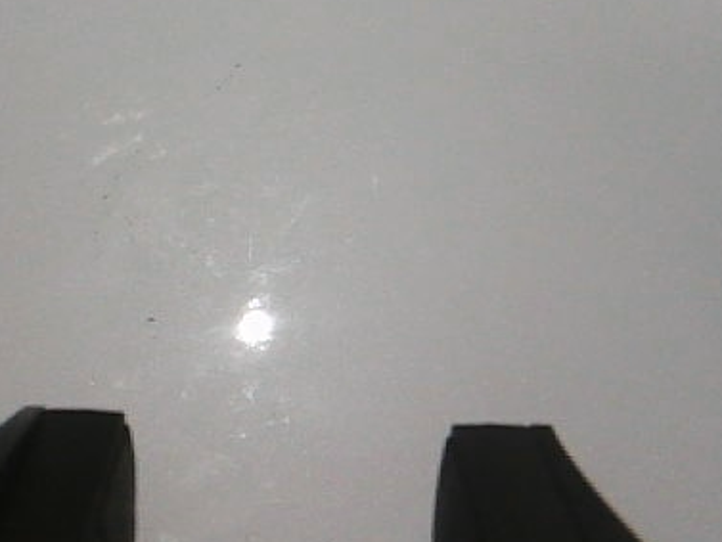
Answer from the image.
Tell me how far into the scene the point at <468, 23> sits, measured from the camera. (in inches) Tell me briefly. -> The point at <468, 23> has a depth from the camera of 18.7 inches.
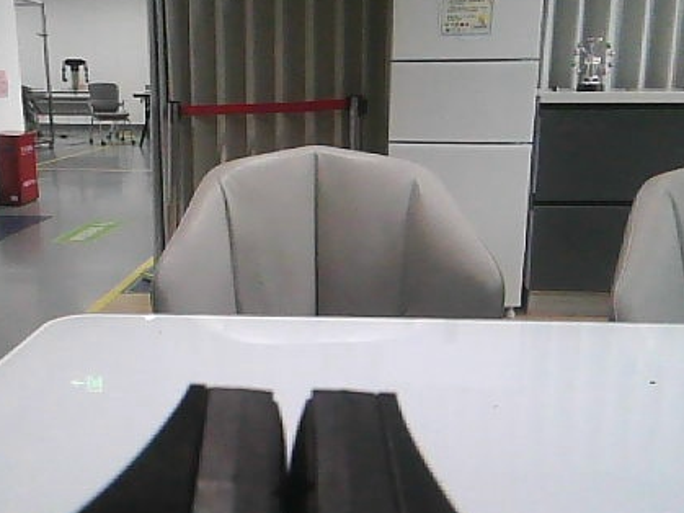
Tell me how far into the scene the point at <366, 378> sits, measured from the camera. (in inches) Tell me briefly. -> The point at <366, 378> has a depth from the camera of 29.6 inches.
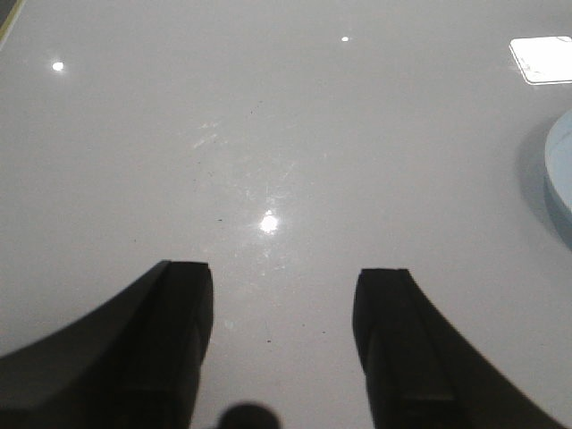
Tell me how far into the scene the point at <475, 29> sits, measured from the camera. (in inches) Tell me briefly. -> The point at <475, 29> has a depth from the camera of 20.1 inches.
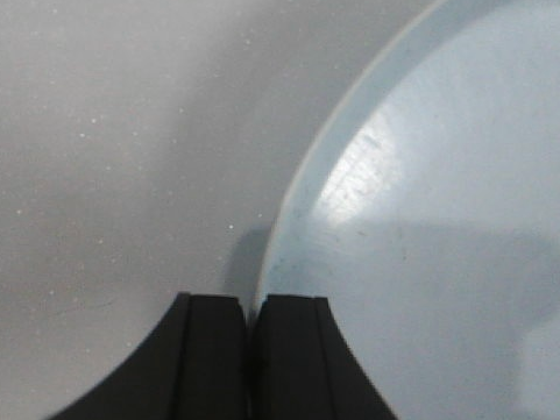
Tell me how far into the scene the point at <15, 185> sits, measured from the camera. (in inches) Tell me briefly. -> The point at <15, 185> has a depth from the camera of 5.2 inches.
